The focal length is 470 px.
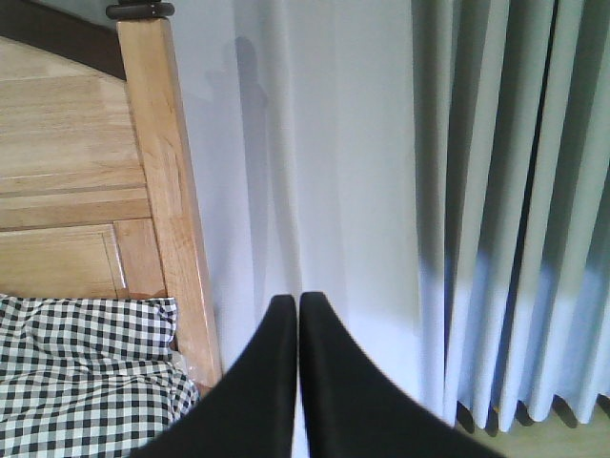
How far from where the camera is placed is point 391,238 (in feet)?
2.889

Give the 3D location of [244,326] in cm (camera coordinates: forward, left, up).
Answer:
(92.7, 10.1, -23.3)

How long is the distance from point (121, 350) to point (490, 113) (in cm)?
78.4

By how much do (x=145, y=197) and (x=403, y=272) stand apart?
0.487 m

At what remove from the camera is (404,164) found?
2.770 feet

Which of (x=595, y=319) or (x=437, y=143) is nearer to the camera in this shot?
(x=437, y=143)

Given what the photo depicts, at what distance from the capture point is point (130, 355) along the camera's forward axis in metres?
0.758

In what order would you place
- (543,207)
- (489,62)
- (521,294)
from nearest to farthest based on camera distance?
(489,62), (543,207), (521,294)

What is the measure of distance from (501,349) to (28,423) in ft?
3.252

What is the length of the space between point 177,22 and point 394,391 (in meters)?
0.802

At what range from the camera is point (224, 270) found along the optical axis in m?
0.902

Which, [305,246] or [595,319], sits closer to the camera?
[305,246]

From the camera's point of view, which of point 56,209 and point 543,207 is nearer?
point 56,209

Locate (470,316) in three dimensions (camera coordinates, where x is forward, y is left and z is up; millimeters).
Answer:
(1104, -406, -252)

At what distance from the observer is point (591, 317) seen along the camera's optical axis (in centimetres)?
112.5

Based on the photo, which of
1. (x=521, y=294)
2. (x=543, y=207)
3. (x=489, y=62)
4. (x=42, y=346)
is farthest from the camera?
(x=521, y=294)

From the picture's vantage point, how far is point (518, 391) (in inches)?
48.17

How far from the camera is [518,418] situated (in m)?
1.260

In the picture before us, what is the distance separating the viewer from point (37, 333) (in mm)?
737

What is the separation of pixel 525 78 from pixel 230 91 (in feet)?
1.801

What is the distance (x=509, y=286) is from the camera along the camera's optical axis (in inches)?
41.36

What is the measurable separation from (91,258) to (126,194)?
13.1 cm

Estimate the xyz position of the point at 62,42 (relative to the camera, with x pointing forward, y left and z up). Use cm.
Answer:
(66.5, 32.6, 23.1)
